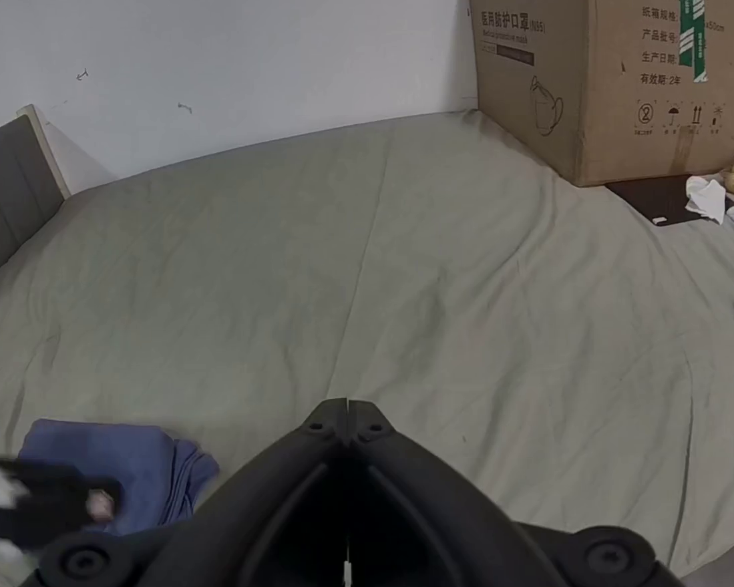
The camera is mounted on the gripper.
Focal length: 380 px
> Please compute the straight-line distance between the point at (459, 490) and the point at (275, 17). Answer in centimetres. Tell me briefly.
Straight-line distance, the point at (459, 490) to the point at (275, 17): 117.9 centimetres.
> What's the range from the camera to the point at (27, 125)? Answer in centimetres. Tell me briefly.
The estimated depth of the point at (27, 125) from the camera is 85.7 centimetres.
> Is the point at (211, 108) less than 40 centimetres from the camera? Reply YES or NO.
NO.
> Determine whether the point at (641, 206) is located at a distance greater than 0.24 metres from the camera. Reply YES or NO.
YES.
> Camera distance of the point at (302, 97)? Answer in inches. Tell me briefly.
The estimated depth of the point at (302, 97) from the camera is 40.9 inches.
